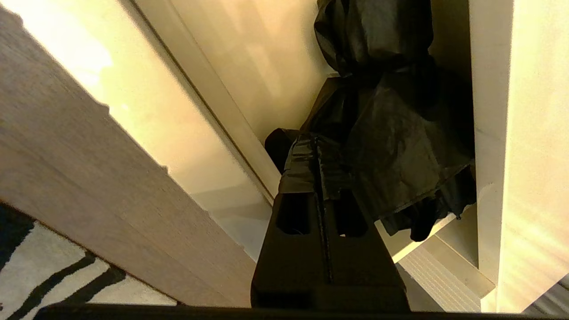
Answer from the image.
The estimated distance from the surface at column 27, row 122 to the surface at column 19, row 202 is 5.2 inches.
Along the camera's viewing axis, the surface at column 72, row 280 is 20.6 inches out.
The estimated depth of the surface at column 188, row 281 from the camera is 25.6 inches.
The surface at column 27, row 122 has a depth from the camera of 15.5 inches.
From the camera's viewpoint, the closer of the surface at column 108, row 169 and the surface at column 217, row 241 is the surface at column 108, row 169.
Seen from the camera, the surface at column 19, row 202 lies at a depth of 17.0 inches.
